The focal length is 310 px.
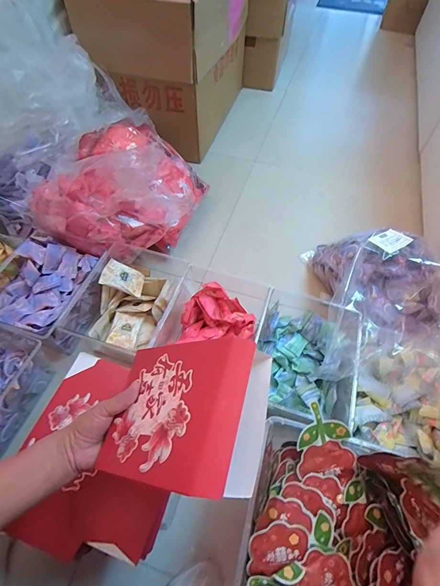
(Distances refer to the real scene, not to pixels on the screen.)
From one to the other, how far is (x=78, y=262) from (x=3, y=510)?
54.3cm

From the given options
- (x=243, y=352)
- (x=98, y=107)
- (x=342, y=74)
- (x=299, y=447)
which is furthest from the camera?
(x=342, y=74)

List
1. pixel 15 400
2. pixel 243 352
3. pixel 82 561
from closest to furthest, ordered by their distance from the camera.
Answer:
pixel 243 352 < pixel 82 561 < pixel 15 400

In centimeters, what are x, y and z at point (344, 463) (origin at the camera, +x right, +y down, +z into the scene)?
(19.1, 26.2, 47.9)

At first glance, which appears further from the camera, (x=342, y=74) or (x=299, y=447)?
(x=342, y=74)

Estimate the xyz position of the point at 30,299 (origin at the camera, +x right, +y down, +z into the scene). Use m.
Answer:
(-0.453, 0.017, 0.746)

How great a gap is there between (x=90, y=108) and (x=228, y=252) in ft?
1.887

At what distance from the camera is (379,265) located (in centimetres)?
72.3

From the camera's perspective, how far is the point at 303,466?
47.0cm

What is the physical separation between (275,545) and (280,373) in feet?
1.058

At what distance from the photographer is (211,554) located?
56.2 centimetres

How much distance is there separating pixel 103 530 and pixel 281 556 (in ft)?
0.804

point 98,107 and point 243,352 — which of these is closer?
point 243,352

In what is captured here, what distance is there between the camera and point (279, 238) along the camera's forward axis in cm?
111.3

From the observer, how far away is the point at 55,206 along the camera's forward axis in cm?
73.0

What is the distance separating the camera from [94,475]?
45.2 cm

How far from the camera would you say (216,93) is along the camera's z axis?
3.634 ft

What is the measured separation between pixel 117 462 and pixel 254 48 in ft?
5.423

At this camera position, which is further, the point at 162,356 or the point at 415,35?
the point at 415,35

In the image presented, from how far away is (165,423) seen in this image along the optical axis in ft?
1.063

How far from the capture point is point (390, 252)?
682 mm

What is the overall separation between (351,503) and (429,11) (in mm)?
2472

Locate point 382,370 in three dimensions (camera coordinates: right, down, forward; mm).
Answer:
(324, 155, 622)
